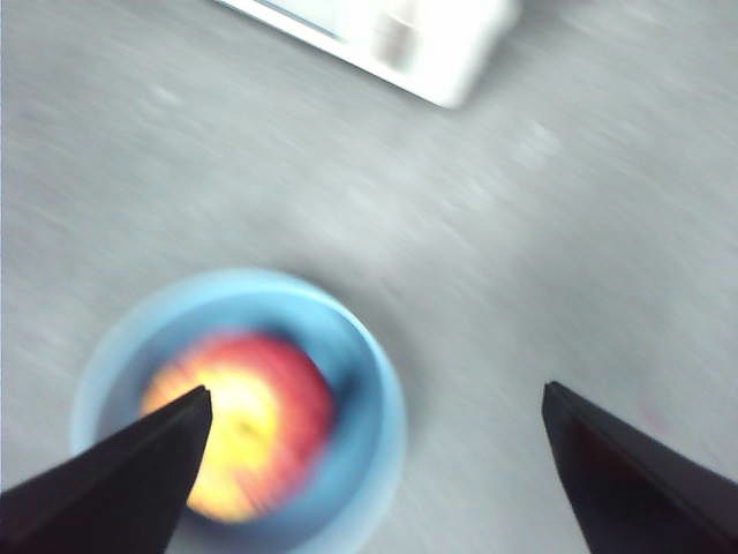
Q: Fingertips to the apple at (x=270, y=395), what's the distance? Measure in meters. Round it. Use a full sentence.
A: From the fingertips, the distance to the apple comes to 0.09 metres.
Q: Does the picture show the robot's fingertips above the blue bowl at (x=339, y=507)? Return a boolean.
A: True.
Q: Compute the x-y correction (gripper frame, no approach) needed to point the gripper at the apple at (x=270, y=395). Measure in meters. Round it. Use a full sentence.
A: The sideways and vertical offset from the gripper's axis to the apple at (x=270, y=395) is 0.04 metres to the left and 0.04 metres down.
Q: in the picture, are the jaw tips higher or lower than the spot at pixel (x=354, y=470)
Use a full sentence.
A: The jaw tips are higher in the picture.
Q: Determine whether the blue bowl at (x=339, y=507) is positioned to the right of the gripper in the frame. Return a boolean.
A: false
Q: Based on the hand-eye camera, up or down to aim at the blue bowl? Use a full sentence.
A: In the wrist camera image, pointing straight at the blue bowl requires the gripper to move down.
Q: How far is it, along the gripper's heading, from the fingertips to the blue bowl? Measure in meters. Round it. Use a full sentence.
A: The forward offset of the blue bowl from the gripper's fingertips along the tool axis is 0.06 metres.
